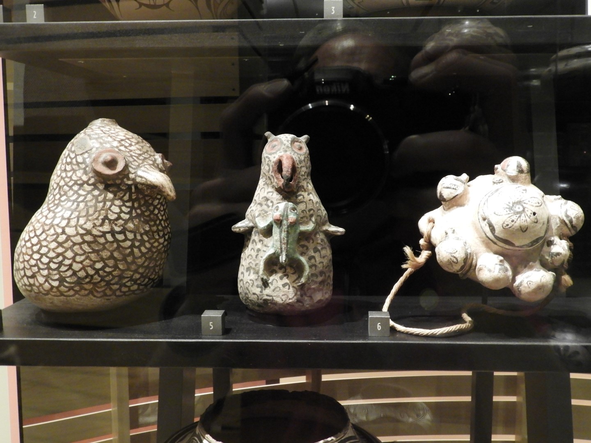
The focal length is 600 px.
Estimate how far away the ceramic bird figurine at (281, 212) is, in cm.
65.4
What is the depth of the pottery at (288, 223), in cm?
65.4
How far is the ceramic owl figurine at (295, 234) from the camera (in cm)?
65.4
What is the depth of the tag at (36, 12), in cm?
67.0
